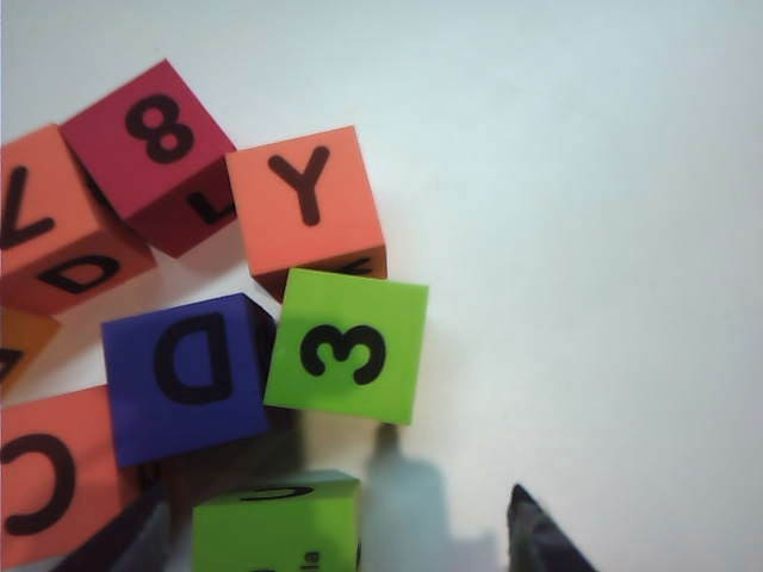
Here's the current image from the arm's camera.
If a laser dot intended for the orange block at (67, 250) fell on the orange cube at (305, 207), would the dot be off to the left or right of where it should be?
a) right
b) left
a
Rotate this image 180 degrees: would the lime green block at (351, 330) then appear higher than the orange cube at (305, 207)?
a) yes
b) no
a
If the lime green block at (351, 330) is dragged toward the orange block at (67, 250), which side of the lime green block at (351, 330) leads, left or right?
a) right
b) left
b
